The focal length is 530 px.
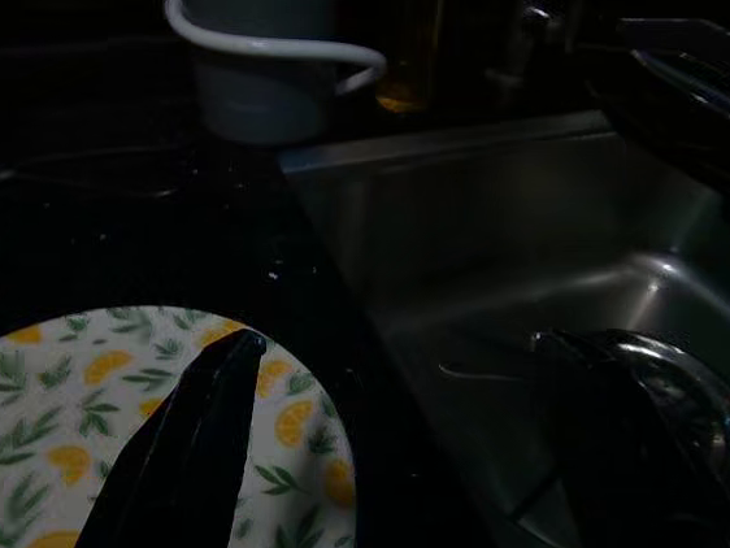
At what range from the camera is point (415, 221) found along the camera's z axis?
0.500 m

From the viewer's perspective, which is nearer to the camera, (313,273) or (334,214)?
(313,273)

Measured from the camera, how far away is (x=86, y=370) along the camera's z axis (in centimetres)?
24.4

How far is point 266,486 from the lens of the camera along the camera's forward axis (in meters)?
0.203

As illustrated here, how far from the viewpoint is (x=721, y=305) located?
59.1 centimetres

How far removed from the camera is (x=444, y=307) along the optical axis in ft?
1.900

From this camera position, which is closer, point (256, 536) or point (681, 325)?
point (256, 536)

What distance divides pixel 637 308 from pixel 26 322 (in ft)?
1.999

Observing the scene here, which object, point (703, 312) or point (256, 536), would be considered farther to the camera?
point (703, 312)

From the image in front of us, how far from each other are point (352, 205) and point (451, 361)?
195mm

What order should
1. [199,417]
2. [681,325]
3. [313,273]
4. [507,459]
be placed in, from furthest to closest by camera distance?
1. [681,325]
2. [507,459]
3. [313,273]
4. [199,417]

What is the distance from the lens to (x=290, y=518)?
19.3 centimetres

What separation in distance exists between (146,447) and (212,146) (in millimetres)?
385

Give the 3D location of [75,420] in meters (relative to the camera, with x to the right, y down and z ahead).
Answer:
(-0.125, 0.063, 0.225)

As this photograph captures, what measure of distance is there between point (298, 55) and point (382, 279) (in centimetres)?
22.9

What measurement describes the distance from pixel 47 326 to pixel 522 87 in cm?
47.9

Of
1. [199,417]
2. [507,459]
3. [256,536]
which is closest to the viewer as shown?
[199,417]

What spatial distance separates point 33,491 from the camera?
0.200m

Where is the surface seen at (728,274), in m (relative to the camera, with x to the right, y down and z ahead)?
(0.403, 0.001, 0.589)

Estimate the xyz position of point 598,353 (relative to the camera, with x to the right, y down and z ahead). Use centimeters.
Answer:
(4.0, 1.4, 9.1)

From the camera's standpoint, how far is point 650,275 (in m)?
0.647

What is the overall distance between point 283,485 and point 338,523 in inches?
1.06

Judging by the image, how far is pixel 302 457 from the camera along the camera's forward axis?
21.2 centimetres
